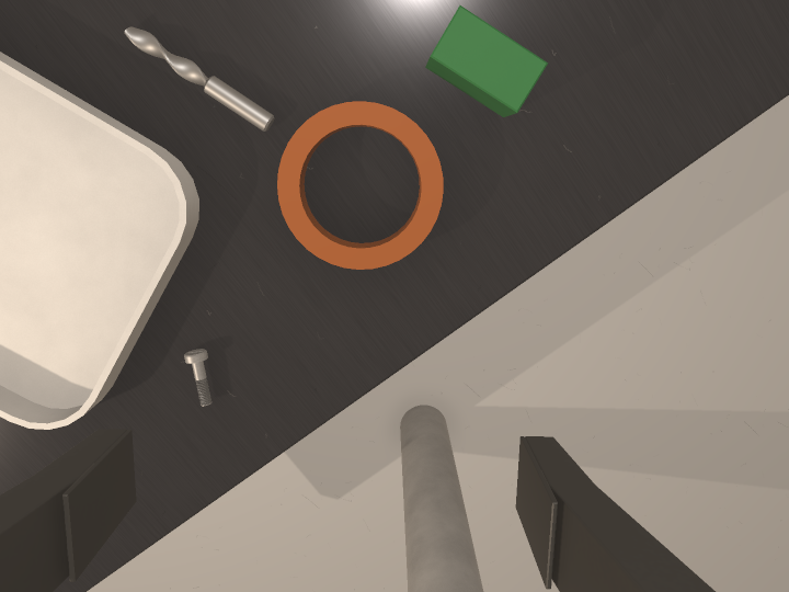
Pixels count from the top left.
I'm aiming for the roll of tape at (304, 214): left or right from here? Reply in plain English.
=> Measured against the claw, the roll of tape at (304, 214) lies left.
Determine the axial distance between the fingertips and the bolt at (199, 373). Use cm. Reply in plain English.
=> The gripper's remaining advance to be level with the bolt at (199, 373) is 31.3 centimeters.
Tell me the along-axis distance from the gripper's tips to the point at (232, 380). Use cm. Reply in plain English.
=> The axial distance from the jaws to the point at (232, 380) is 32.5 centimeters.
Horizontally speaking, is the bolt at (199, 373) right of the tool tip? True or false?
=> false
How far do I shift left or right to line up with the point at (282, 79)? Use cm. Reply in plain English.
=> The sideways correction needed to align the end effector with the point at (282, 79) is 5.7 centimeters to the left.
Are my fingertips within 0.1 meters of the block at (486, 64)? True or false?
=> false
